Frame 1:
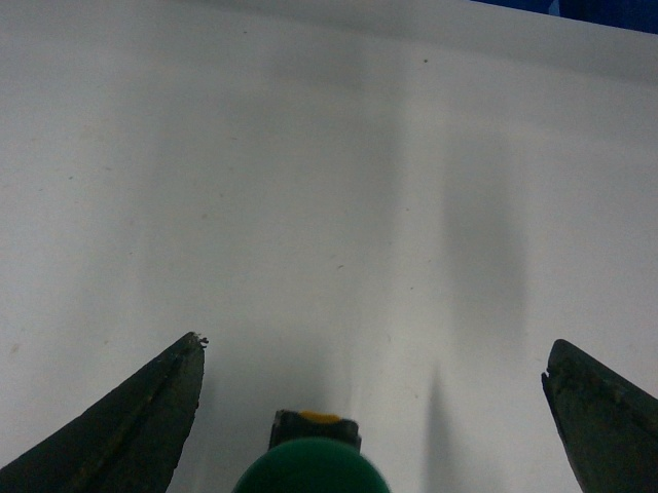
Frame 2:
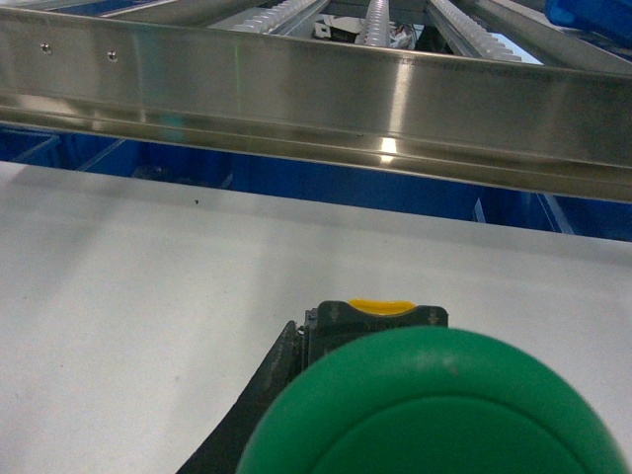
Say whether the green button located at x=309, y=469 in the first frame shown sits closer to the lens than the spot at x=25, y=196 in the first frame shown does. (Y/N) Y.
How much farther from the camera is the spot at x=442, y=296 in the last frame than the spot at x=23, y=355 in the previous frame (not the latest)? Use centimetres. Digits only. 20.0
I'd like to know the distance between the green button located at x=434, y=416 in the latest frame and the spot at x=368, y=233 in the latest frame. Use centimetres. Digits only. 35.5
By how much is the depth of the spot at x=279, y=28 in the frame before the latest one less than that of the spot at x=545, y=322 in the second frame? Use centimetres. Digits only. 12.8
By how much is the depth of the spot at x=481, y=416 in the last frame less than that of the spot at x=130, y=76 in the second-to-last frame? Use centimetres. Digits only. 14.6
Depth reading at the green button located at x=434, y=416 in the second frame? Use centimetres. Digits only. 5.3
